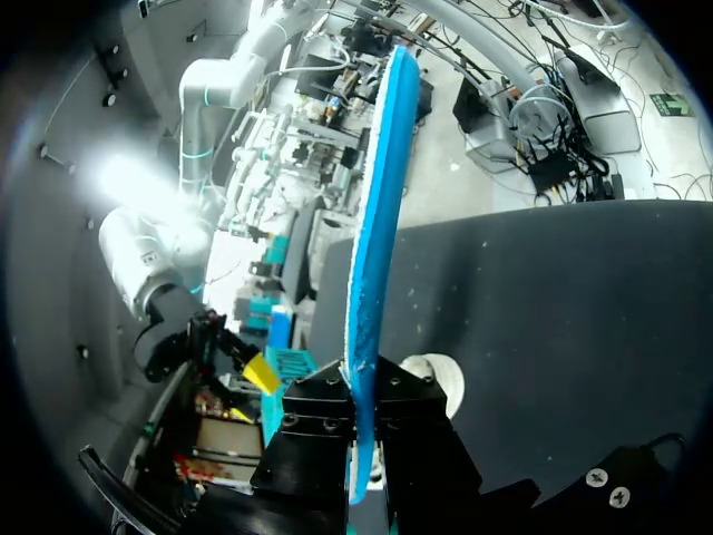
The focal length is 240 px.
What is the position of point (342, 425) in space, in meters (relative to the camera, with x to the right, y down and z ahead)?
(-0.008, 0.054, 0.072)

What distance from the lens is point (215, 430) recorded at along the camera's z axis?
2786 mm

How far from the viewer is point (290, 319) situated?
1.499 meters

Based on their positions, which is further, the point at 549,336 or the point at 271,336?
the point at 271,336

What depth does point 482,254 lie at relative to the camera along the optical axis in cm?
23.9

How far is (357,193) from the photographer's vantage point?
111.99 inches

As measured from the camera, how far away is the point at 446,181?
1.401m

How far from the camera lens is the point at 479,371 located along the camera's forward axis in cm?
20.8

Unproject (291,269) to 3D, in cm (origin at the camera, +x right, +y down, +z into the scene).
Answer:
(-56.4, -4.2, 177.9)

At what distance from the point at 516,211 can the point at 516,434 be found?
22.2 cm

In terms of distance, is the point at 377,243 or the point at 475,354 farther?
the point at 475,354

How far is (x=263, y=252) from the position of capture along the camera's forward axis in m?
4.648

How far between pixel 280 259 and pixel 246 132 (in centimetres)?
321.8

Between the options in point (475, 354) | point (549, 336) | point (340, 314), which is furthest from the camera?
point (340, 314)

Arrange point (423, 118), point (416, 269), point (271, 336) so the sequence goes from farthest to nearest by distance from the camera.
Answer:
point (423, 118) → point (271, 336) → point (416, 269)

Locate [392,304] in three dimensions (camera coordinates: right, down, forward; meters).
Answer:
(0.048, 0.050, 0.387)

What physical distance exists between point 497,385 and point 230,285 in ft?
17.148

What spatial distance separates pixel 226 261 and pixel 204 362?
5.062 m

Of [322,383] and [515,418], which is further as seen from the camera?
[515,418]

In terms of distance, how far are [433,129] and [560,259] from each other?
1929mm

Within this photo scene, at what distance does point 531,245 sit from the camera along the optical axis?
183 millimetres

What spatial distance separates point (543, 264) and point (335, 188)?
10.647 ft

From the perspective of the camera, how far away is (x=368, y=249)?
0.065 m
